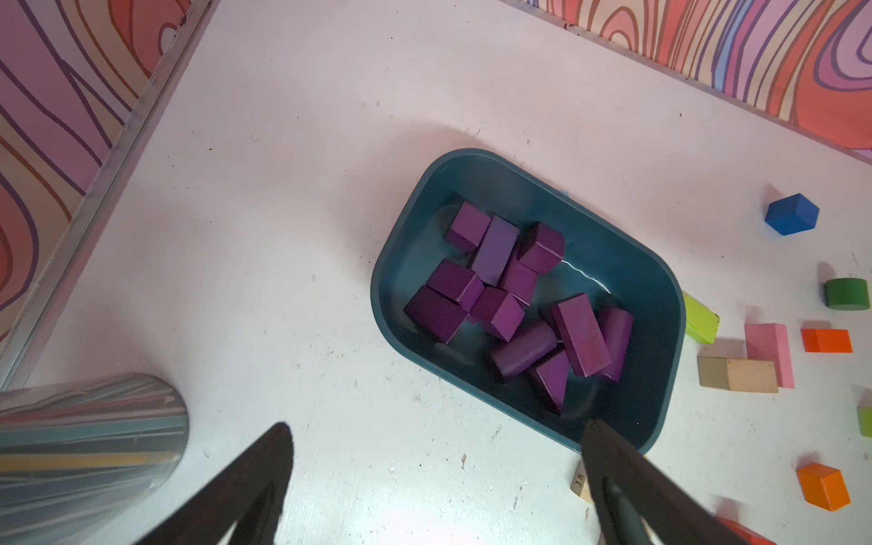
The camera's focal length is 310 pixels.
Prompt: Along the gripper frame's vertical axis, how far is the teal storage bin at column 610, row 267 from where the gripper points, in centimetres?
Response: down 4.4 centimetres

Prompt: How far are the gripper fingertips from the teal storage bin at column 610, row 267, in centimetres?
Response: 26.1 centimetres

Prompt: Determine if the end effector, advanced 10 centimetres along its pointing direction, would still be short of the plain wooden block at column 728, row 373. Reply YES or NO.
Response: YES

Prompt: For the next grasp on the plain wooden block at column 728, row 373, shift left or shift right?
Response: right

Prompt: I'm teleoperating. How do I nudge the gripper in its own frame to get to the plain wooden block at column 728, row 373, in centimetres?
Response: right 28.1 centimetres, down 13.1 centimetres and forward 15.6 centimetres

